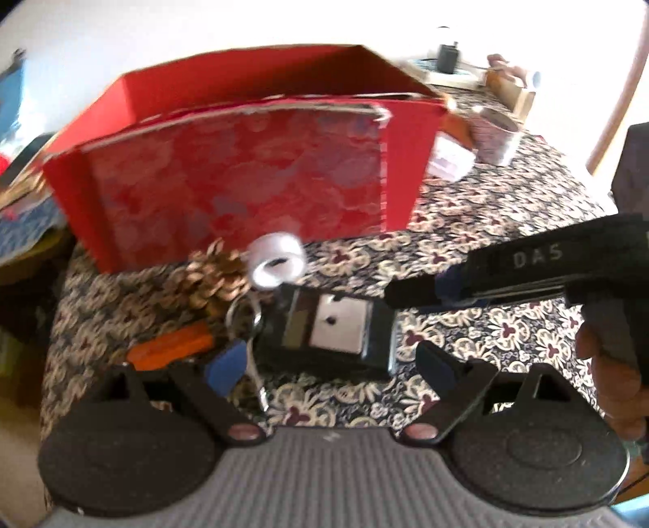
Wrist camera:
Operator: Distance from camera to the point at column 251, row 435: does it exceed 3 cm? (Y/N)
Robot: Y.
Operator: Quick one: depth of the point at column 261, row 239 (centimeters)? Tell me briefly.
Robot: 20.3 cm, roughly.
Operator: Depth estimate for the point at column 525, row 309, please. [centimeters] Tell me briefly.
Robot: About 23.0 cm from the camera.
Operator: Give me the range from the camera to the point at column 157, row 49. [centimeters] Tell me briefly.
Robot: 45.2 cm from the camera.
Operator: depth of the point at column 217, row 84
[centimeters] Tell me briefly.
Robot: Depth: 27.1 cm.
Operator: In this image, which is closer: the point at column 147, row 412 or the point at column 531, row 146? Answer in a sentence.
Robot: The point at column 147, row 412 is closer.
